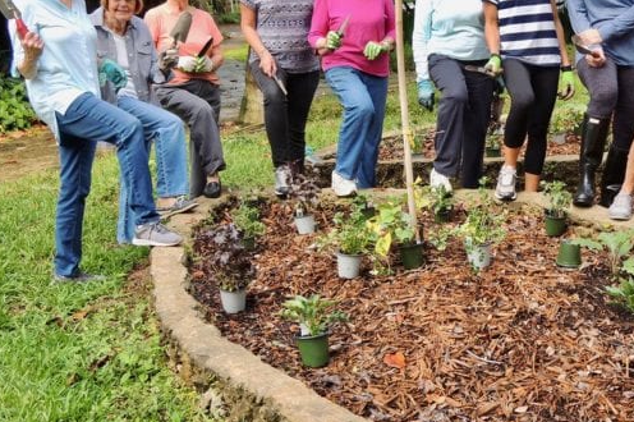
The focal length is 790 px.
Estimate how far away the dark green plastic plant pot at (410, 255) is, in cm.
382.6
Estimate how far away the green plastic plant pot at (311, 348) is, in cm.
294.7
